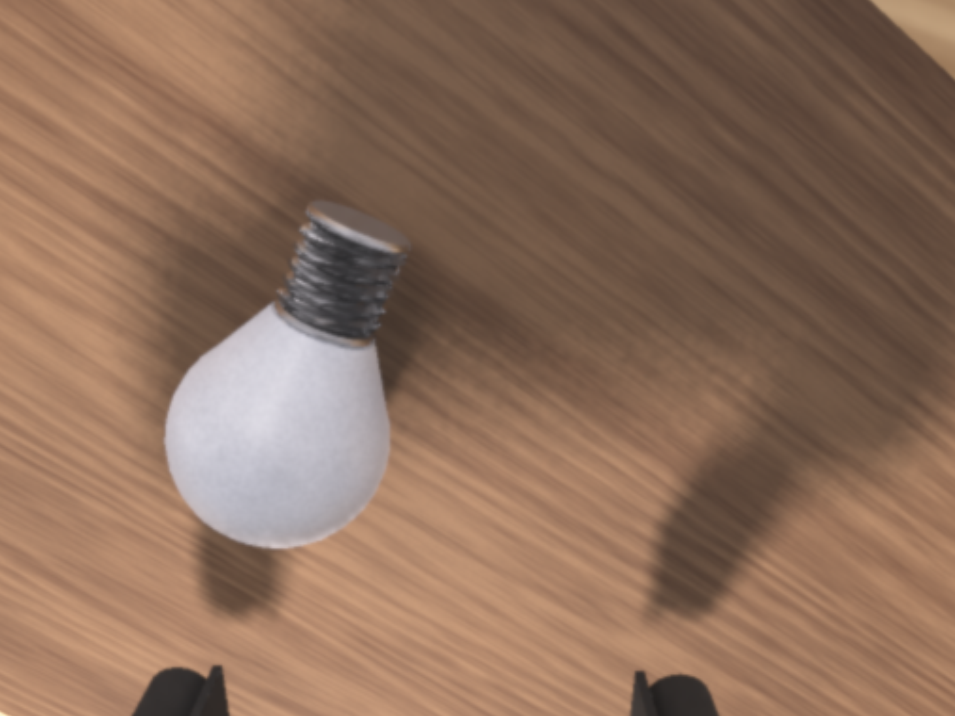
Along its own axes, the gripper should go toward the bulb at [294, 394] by 18 mm left and 69 mm up.
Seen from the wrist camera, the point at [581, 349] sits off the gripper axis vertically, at 66 mm up.
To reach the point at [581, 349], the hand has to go right.
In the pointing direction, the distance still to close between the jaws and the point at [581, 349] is 22 mm.
